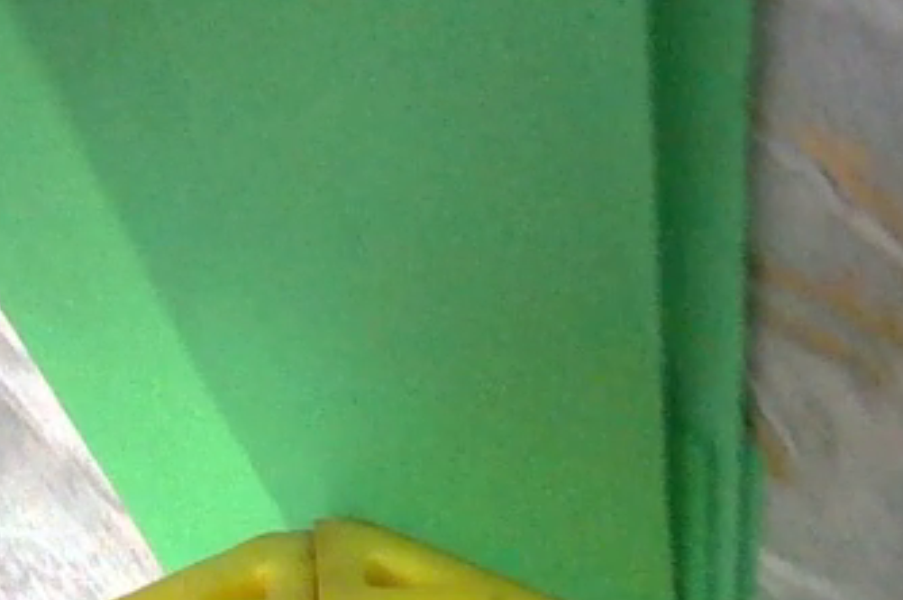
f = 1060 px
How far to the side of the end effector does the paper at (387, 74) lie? 0.2 inches right to line up with the paper at (387, 74).
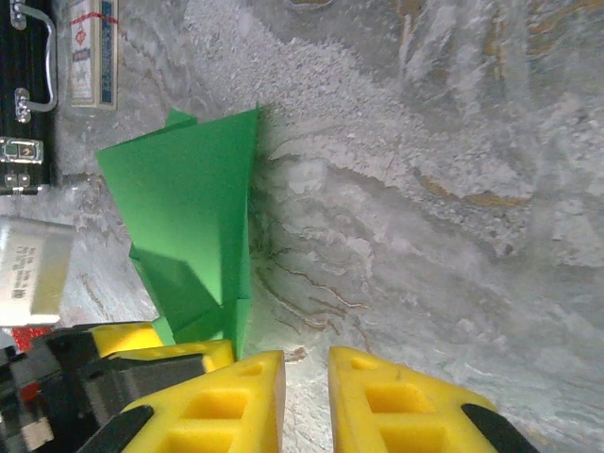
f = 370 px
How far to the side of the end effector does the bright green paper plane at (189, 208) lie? 2.4 inches left to line up with the bright green paper plane at (189, 208).
